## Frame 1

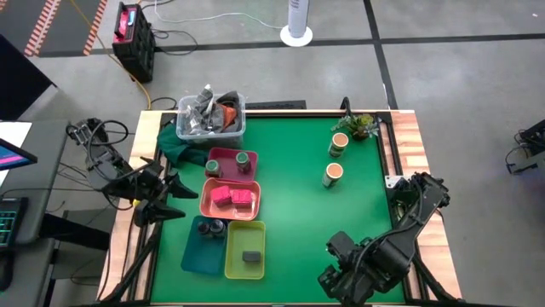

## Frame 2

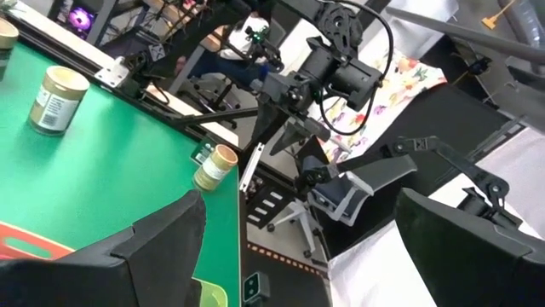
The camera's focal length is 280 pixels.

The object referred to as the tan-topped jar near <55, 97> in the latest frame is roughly 118 mm long.
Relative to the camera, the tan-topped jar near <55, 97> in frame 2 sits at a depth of 448 mm.
